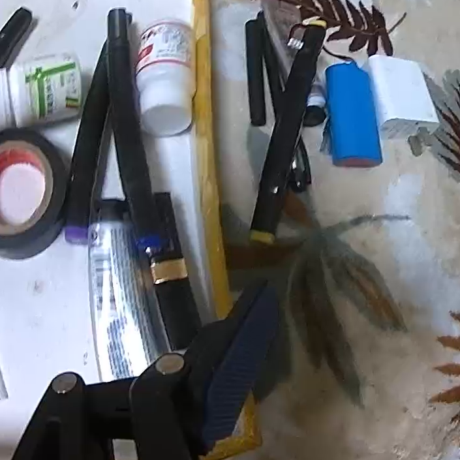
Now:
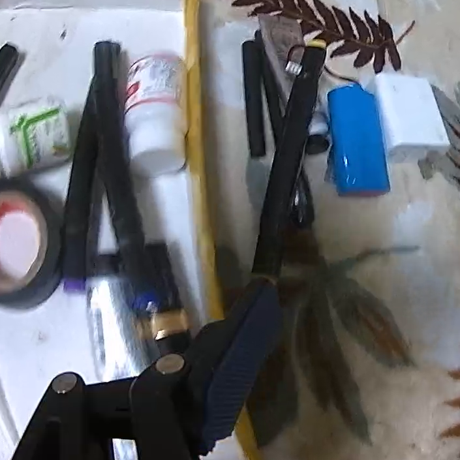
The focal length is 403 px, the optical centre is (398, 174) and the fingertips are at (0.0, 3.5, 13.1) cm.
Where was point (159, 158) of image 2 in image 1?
[167, 115]
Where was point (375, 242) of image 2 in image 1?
[367, 209]
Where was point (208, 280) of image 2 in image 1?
[208, 233]
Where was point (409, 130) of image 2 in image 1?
[401, 108]
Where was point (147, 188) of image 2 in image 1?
[153, 145]
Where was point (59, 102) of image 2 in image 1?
[74, 59]
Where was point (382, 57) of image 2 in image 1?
[375, 44]
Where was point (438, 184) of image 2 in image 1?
[427, 161]
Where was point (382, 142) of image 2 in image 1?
[375, 117]
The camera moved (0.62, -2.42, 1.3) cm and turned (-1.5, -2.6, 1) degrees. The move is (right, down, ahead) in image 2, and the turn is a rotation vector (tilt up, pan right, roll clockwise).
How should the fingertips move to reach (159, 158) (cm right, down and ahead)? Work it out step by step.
Match in image 1: (167, 115)
Lens distortion: too large to triangulate
Estimated depth ~ 16.8 cm
Right of the camera ~ -11.4 cm
Down from the camera ~ -0.8 cm
From the fingertips = (right, down, depth) - fingertips = (-11.4, -0.8, 16.8) - (0.0, 3.5, 13.1) = (-11.4, -4.3, 3.7) cm
Is that point where the fingertips would close? no
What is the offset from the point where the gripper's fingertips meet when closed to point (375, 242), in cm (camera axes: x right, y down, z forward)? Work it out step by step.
Match in image 1: (367, 209)
Lens distortion: small
Corrected for the turn = (367, 209) rotated by (1.5, 2.6, -1) degrees = (386, 199)
Shift in y = 199 - 242 = -43 px
Pixels from centre = 199 - 174 = 25 px
Depth = (focal length * move down - pixels from centre * move ahead) / shift = (403 * (-2.42) - 25 * 1.3) / (-43) = (-975.26 - 32.5) / (-43) = -1007.76 / (-43) = 23.4 cm
Right of the camera = (x - centre x) * depth / focal length = (375 - 398) * 23.4 / 403 = -1.3 cm
Down from the camera = (y - centre y) * depth / focal length = (242 - 174) * 23.4 / 403 = 3.9 cm
From the fingertips = (right, down, depth) - fingertips = (-1.3, 3.9, 23.4) - (0.0, 3.5, 13.1) = (-1.3, 0.4, 10.3) cm
Is that point where the fingertips would close? no
